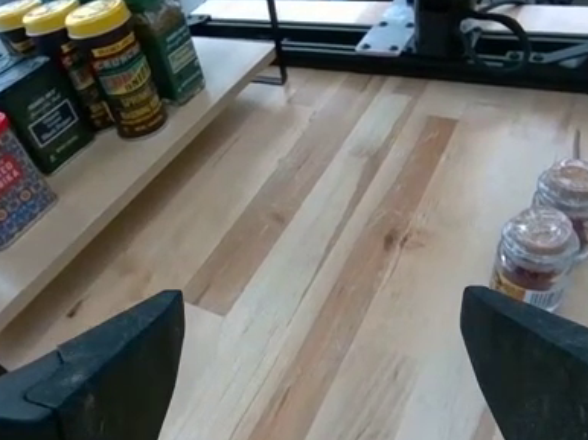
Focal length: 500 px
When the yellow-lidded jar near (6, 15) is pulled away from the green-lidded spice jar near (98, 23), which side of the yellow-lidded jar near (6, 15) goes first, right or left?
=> Left.
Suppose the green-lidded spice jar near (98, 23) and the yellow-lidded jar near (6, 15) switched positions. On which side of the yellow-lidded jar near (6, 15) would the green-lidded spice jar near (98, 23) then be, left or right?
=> Left.
